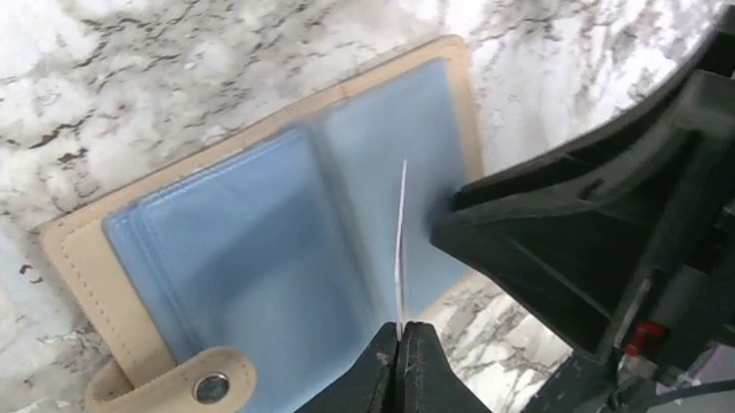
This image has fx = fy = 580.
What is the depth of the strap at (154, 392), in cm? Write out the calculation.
Actual size ≈ 4.8 cm
Edge pixels: (86, 395), (253, 388)
Apparent size = √((253 − 86)² + (395 − 388)²) = 167 px
Distance = focal length × actual size / apparent size = 580 × 4.8 / 167 = 16.7 cm
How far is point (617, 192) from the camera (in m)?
0.159
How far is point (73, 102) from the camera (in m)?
0.145
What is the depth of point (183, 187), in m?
0.165
